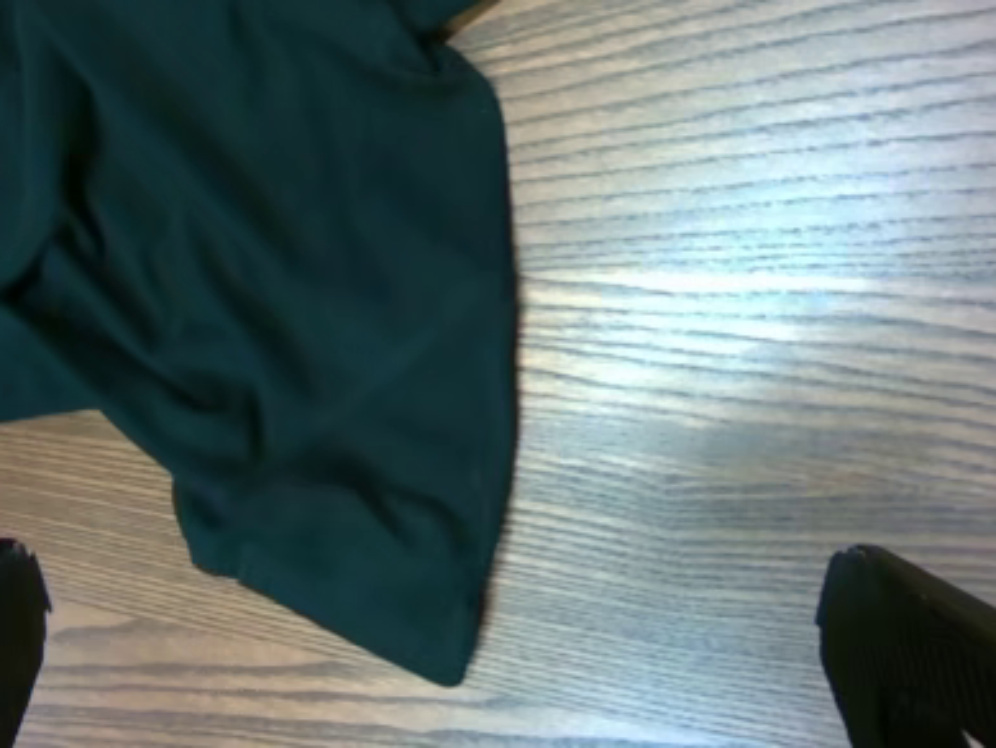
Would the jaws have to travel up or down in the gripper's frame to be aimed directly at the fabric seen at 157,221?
down
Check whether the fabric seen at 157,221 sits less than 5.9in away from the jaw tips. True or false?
false
